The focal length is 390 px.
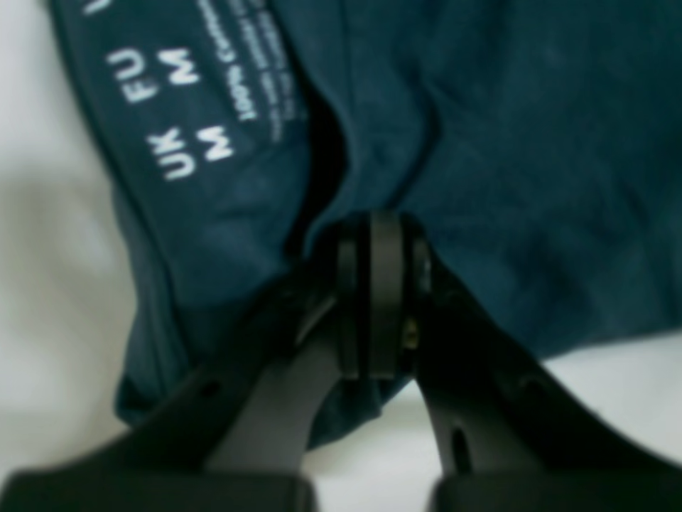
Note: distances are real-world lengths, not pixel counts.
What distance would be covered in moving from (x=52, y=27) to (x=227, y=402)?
115mm

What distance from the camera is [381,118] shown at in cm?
11.7

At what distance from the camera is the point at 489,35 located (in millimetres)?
111

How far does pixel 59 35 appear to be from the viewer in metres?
0.11

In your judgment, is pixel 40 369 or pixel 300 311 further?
pixel 40 369

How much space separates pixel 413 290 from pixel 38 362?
11.7 centimetres

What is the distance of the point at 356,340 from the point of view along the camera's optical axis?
10.0cm

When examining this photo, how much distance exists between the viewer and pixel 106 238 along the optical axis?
12.0 centimetres

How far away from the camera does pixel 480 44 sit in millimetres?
112

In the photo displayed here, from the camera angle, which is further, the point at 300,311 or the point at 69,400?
the point at 69,400

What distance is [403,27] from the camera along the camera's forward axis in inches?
4.38

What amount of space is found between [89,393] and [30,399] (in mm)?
18

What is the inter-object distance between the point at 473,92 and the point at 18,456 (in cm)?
18.2

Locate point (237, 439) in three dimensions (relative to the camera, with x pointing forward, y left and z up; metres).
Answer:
(0.058, 0.015, -0.027)

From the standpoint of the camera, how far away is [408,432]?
0.12m

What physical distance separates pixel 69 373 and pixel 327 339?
0.09m

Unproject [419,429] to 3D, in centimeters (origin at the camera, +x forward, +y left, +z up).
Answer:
(12.3, -2.6, -5.7)

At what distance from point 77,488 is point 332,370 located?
0.204 feet

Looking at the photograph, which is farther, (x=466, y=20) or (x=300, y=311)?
(x=466, y=20)

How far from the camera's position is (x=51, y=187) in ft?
0.39

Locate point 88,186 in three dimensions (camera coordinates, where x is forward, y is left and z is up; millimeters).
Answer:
(118, 72, 20)
